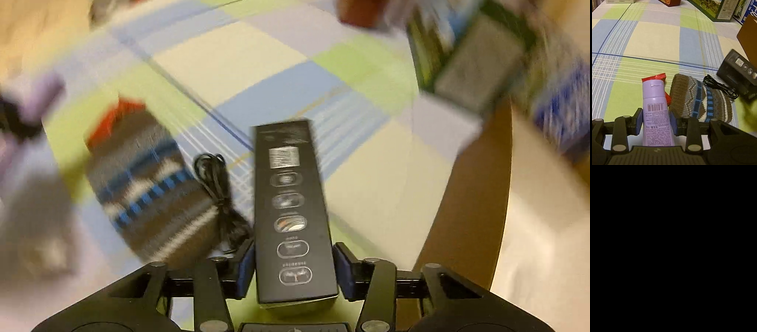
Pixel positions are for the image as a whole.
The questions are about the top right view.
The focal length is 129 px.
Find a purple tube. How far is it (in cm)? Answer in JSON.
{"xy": [655, 107], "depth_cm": 14.2}
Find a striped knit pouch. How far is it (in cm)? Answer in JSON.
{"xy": [698, 98], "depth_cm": 23.9}
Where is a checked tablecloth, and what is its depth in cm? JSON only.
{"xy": [643, 43], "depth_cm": 35.2}
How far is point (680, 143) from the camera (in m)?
0.209
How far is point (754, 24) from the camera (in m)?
0.316
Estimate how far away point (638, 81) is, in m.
0.283
